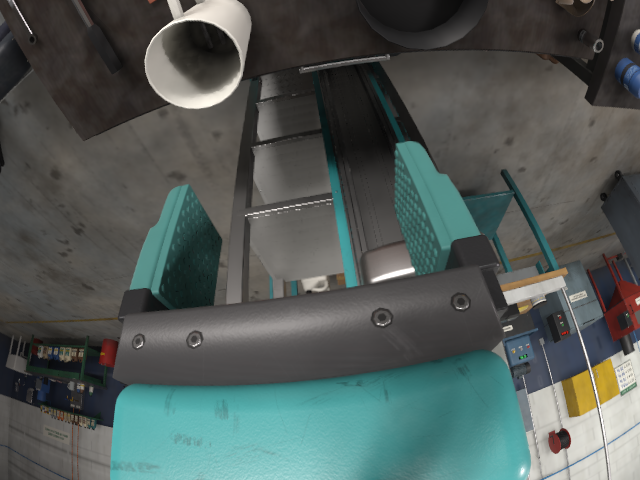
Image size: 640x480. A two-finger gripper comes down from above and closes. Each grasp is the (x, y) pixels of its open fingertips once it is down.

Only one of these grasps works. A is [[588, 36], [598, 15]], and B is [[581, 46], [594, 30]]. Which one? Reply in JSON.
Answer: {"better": "B", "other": "finger_hits_object"}

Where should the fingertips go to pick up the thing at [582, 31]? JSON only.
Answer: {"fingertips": [[583, 48], [593, 28]]}

